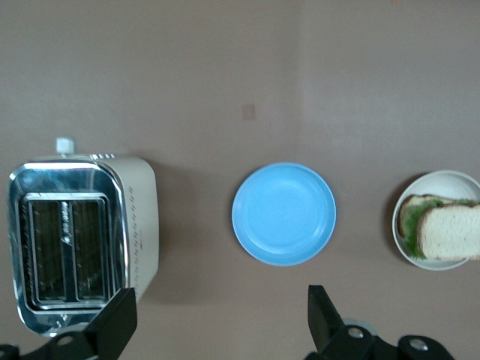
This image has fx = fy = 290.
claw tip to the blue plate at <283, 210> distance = 411 mm
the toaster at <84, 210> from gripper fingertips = 303 mm
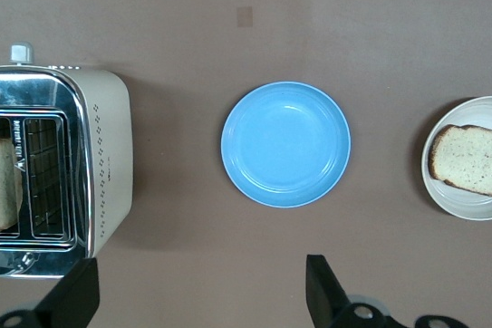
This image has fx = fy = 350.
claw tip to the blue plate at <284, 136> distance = 405 mm
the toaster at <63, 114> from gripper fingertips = 279 mm
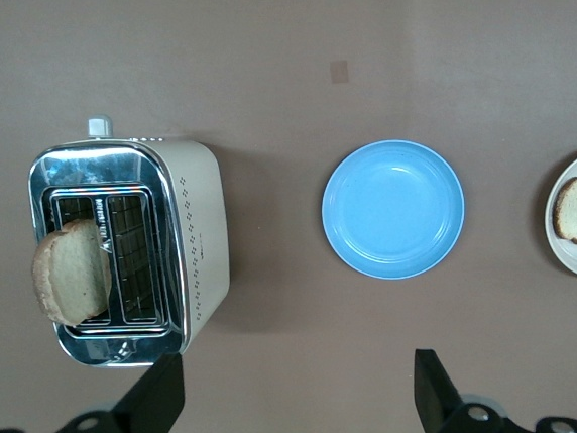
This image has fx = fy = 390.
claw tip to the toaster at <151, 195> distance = 291 mm
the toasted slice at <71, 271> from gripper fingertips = 330 mm
